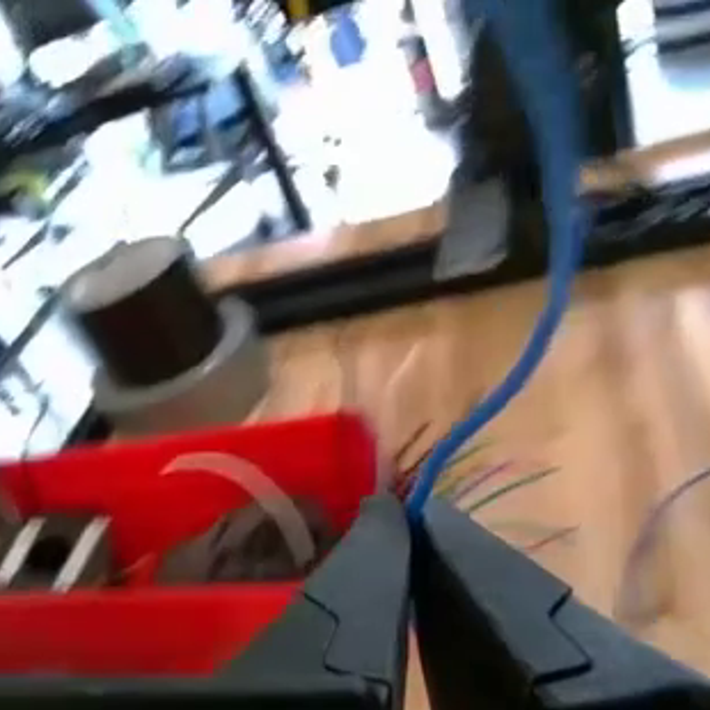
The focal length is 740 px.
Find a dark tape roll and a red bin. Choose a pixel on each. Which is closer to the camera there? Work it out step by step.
Dark tape roll: at (143, 310), depth ~ 51.1 cm
Red bin: at (136, 628), depth ~ 32.5 cm
Comparison: 32.5 < 51.1
Closer: red bin
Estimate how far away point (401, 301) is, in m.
0.597
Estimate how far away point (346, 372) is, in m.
0.558
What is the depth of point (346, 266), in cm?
65.0
